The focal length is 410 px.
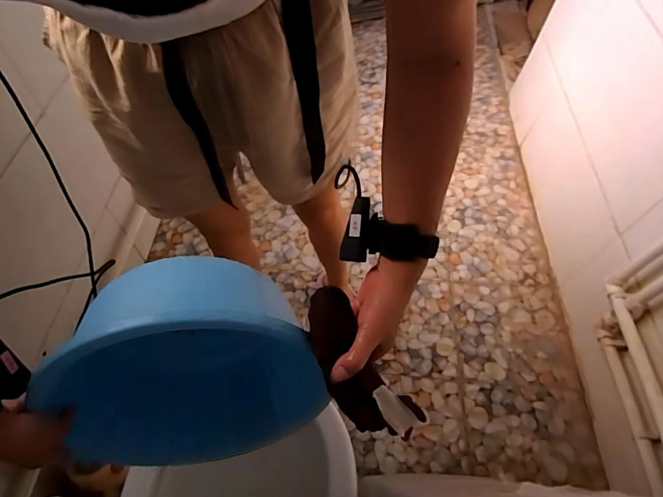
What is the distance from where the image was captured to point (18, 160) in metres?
0.704

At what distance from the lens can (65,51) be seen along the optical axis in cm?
44.5

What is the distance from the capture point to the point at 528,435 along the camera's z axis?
1.076 meters

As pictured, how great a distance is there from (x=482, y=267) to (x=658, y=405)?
571 millimetres

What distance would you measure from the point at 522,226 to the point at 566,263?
0.726 ft

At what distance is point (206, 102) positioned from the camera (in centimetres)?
48.2

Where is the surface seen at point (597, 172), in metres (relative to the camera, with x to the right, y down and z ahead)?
(0.705, -0.204, 1.173)

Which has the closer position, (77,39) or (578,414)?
(77,39)

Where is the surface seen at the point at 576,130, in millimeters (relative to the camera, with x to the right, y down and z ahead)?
(709, -346, 1280)

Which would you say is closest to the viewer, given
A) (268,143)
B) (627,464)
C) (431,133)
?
(431,133)

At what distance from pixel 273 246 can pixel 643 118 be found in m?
1.024

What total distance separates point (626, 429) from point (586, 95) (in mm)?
879

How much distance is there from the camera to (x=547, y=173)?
1425 millimetres

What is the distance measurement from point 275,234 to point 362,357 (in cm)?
104.0

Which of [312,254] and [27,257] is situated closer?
[27,257]

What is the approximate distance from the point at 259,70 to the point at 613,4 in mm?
1147

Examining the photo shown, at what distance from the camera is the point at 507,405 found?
1119mm

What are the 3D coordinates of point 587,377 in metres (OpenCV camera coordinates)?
(0.649, 0.329, 1.120)

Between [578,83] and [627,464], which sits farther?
[578,83]

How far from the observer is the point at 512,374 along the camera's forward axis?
45.60 inches

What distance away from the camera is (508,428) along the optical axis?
1102mm

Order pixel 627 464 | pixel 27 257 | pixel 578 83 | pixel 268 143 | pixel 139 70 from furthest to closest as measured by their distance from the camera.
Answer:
pixel 578 83
pixel 627 464
pixel 27 257
pixel 268 143
pixel 139 70

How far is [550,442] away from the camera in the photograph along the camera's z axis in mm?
1066
